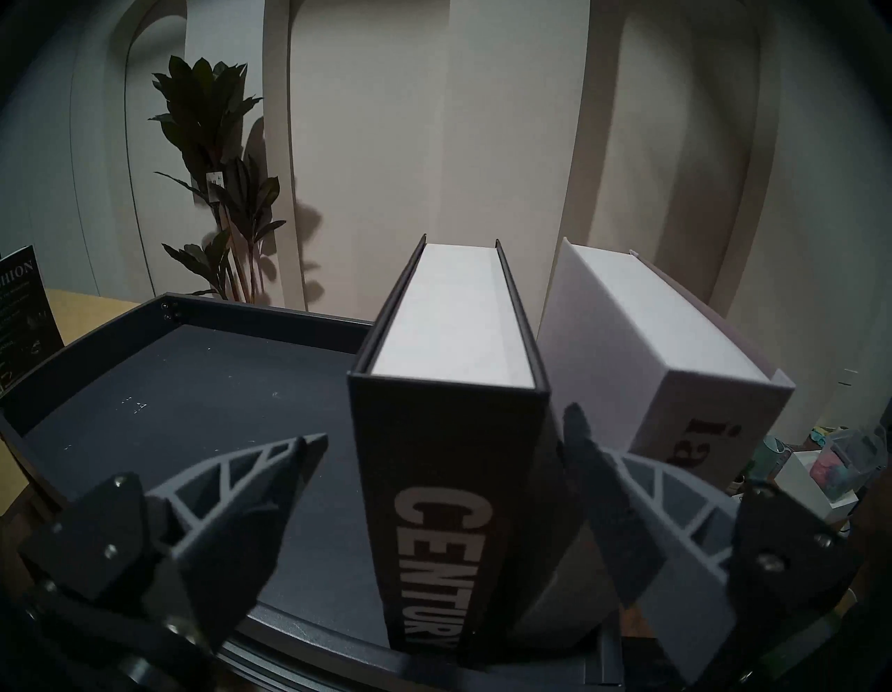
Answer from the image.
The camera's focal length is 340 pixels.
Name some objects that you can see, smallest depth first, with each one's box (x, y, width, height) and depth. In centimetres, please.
- black book: [348, 237, 201, 416]; 8.1 cm
- black tray: [0, 294, 598, 396]; 41.1 cm
- green potted plant: [151, 56, 133, 247]; 110.9 cm

